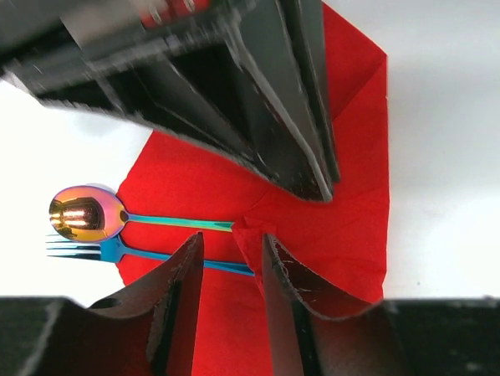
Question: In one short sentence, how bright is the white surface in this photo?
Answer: It is very bright and looks washed out in places.

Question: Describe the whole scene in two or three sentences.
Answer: A shiny, multicoloured spoon and a blue fork lie side by side on a red cloth or napkin, which rests on a white surface. Dark gripper fingers reach in from the bottom of the view, and a large black, angular mechanical part fills much of the top.

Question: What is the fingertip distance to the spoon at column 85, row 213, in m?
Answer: roughly 0.111m

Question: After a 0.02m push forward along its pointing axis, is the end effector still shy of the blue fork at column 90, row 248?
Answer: yes

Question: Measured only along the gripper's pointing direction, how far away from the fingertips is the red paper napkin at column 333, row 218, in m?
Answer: roughly 0.012m

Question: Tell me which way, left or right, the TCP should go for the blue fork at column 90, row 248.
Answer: left

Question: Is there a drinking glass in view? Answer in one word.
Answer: No

